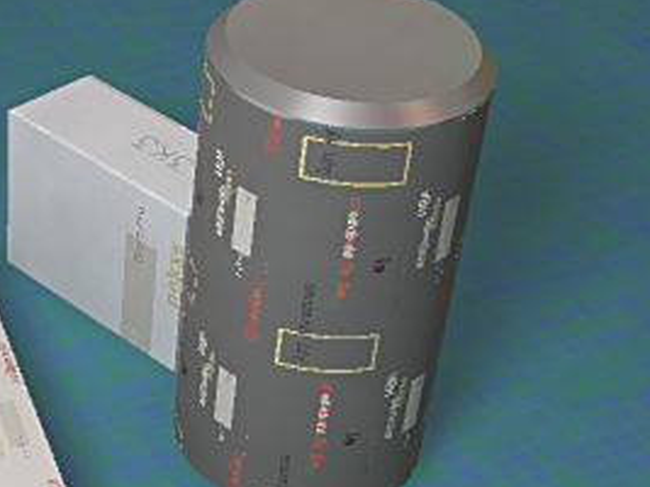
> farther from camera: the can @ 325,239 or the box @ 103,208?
the box
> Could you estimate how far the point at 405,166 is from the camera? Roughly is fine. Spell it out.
thirty-six centimetres
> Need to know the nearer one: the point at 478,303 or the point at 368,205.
the point at 368,205
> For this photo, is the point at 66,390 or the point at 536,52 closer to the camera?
the point at 66,390
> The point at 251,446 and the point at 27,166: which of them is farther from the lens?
the point at 27,166
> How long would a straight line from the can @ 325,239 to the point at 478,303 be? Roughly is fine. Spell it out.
fifteen centimetres
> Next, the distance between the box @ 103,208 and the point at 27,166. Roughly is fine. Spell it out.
three centimetres
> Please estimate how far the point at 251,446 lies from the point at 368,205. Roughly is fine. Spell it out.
eight centimetres
